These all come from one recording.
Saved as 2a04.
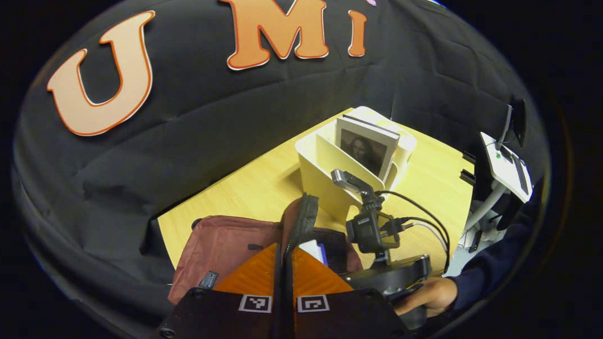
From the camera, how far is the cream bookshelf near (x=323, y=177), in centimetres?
Roughly 40.9 cm
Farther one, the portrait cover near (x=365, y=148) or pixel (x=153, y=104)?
The portrait cover near (x=365, y=148)
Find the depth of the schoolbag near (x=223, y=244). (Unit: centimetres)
Roughly 32.3 cm
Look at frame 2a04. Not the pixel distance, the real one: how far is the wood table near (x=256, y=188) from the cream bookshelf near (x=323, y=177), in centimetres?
Roughly 26.4 cm
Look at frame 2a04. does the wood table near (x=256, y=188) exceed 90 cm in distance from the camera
No
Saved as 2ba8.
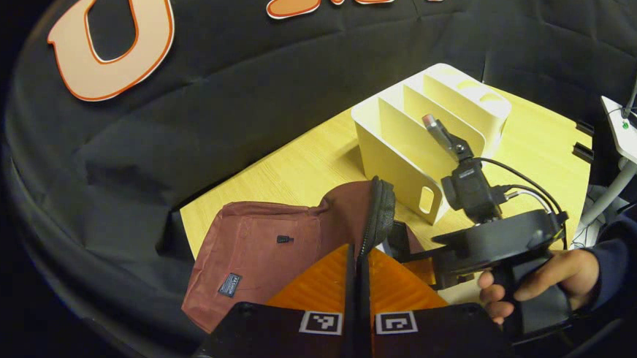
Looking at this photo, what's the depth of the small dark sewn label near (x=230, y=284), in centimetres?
Roughly 33.3 cm
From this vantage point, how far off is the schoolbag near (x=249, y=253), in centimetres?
Roughly 37.3 cm
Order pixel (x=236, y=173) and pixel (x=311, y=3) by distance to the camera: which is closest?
Pixel (x=311, y=3)
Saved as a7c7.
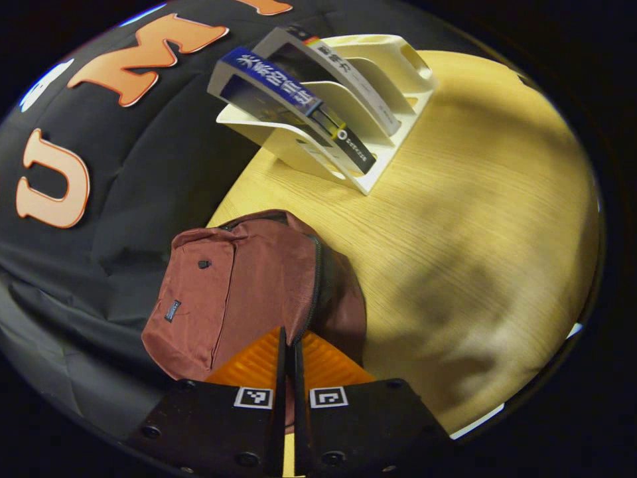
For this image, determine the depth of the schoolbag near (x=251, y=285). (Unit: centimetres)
Roughly 22.2 cm
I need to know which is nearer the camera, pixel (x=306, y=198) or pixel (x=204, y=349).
Pixel (x=204, y=349)
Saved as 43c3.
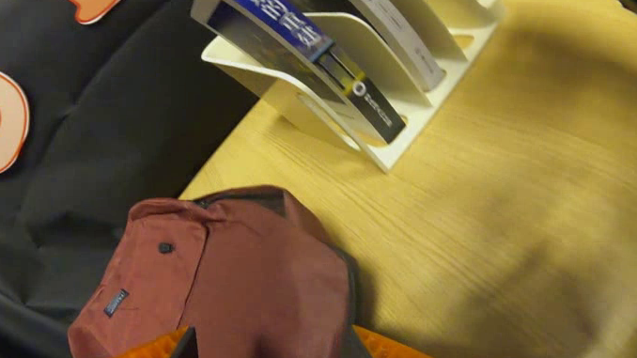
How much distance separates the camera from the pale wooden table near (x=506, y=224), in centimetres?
Roughly 18.7 cm
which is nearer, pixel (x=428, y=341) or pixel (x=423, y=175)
Pixel (x=428, y=341)
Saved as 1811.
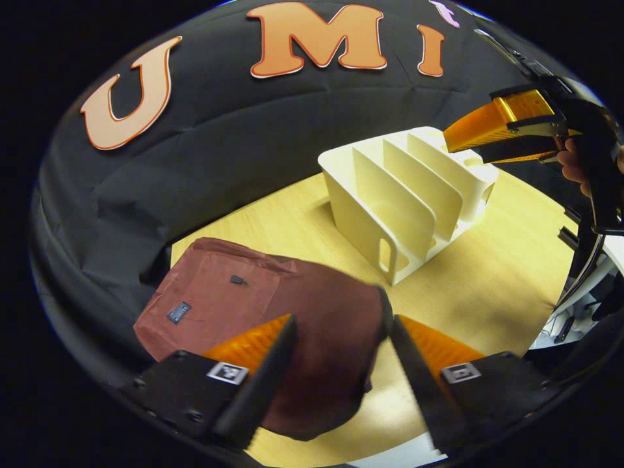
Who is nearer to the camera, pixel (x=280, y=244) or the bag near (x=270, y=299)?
The bag near (x=270, y=299)
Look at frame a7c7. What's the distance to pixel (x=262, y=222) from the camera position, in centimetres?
Roughly 24.5 cm
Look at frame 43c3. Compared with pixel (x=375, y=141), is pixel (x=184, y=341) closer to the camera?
Yes
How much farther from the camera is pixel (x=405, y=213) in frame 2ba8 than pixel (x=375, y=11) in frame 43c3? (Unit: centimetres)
20.2 cm
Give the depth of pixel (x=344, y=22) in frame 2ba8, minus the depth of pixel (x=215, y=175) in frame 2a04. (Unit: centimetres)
-12.2 cm
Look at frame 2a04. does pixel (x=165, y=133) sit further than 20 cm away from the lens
Yes
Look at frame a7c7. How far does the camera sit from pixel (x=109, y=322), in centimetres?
Roughly 34.8 cm
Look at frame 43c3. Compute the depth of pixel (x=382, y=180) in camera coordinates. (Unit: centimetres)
Roughly 28.8 cm
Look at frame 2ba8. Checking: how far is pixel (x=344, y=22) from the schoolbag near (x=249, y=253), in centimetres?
Roughly 59.1 cm
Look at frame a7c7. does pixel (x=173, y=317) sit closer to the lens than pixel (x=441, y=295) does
No
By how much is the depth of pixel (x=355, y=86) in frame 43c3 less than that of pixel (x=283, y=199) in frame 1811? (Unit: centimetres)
34.6 cm
